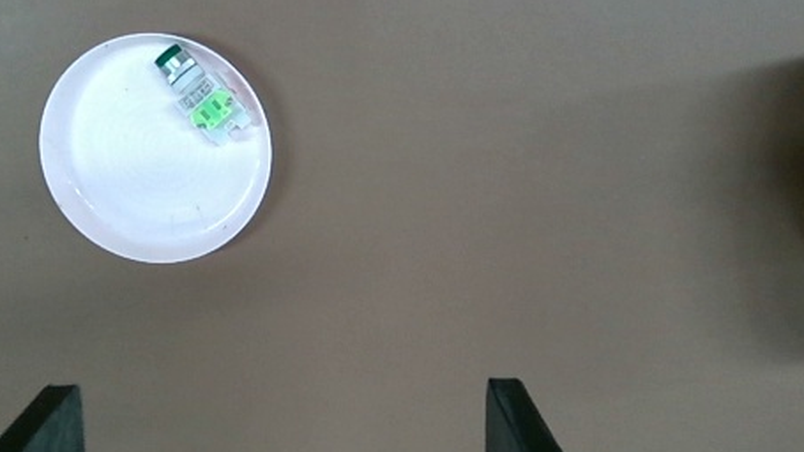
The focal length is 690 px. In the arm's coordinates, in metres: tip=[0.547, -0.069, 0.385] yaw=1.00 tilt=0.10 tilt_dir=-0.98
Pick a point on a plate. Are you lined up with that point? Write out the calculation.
Plate: pixel (140, 182)
Where the gripper would land: (338, 129)
Offset right in the image ~ -0.162 m
Offset up in the image ~ -0.041 m
Image right, in the arm's axes = (cos(yaw), sin(yaw)) = (cos(1.00), sin(1.00)) = (0.540, 0.841)
Image up, in the arm's axes = (-sin(yaw), cos(yaw)) = (-0.841, 0.540)
Move = offset right * image right + offset up * image up = -0.162 * (0.540, 0.841) + (-0.041) * (-0.841, 0.540) = (-0.053, -0.158) m
Target = tip + move = (0.547, -0.069) + (-0.053, -0.158) = (0.494, -0.227) m
Distance to move = sqrt((-0.053)**2 + (-0.158)**2) = 0.167 m
Lined up (within 0.02 m)? 0.167 >= 0.02, so no
